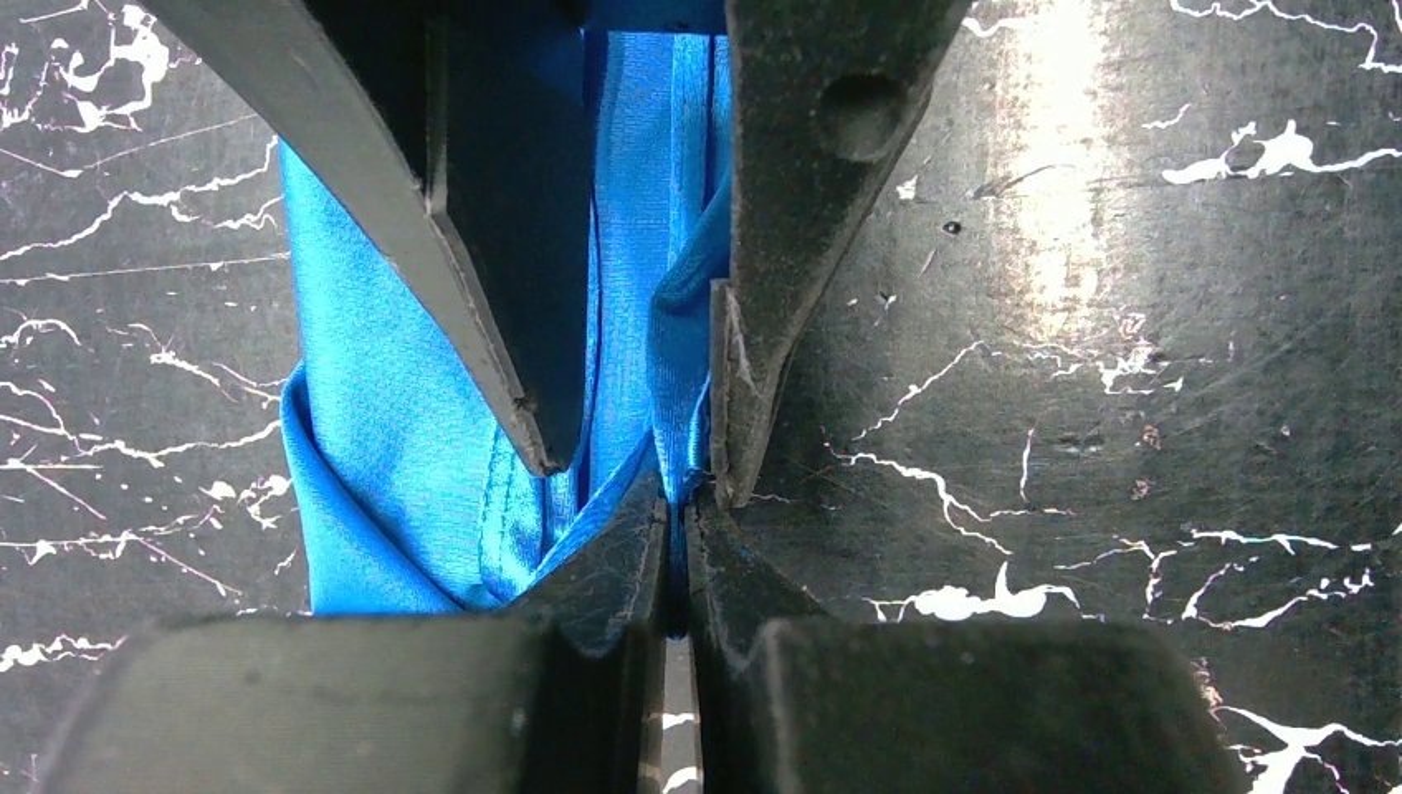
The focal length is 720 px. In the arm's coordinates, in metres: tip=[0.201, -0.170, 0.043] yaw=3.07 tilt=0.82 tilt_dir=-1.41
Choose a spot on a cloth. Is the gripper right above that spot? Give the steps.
Cloth: at (440, 530)
Spot straight below the gripper: (708, 463)
Error right in the image ≈ -0.066 m
Error up in the image ≈ -0.017 m
Image right, in the arm's axes = (cos(yaw), sin(yaw)) = (cos(3.07), sin(3.07)) = (-0.997, 0.072)
Image up, in the arm's axes = (-sin(yaw), cos(yaw)) = (-0.072, -0.997)
Move = error right × image right + error up × image up = -0.066 × (-0.997, 0.072) + (-0.017) × (-0.072, -0.997) = (0.067, 0.012) m
Goal = tip + move = (0.201, -0.170) + (0.067, 0.012) = (0.268, -0.158) m
Distance to move = √(0.067² + 0.012²) = 0.068 m
Lined up (within 0.02 m)? 0.068 ≥ 0.02, so no
